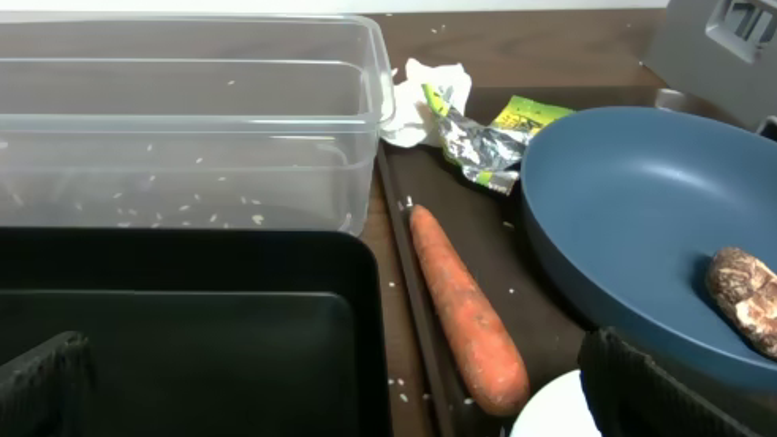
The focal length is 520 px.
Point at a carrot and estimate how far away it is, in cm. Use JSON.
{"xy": [489, 363], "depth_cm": 22.9}
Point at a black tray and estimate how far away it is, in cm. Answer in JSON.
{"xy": [230, 317], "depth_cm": 27.2}
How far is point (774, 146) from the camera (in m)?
0.327
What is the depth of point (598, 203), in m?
0.343
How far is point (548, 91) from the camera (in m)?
0.469
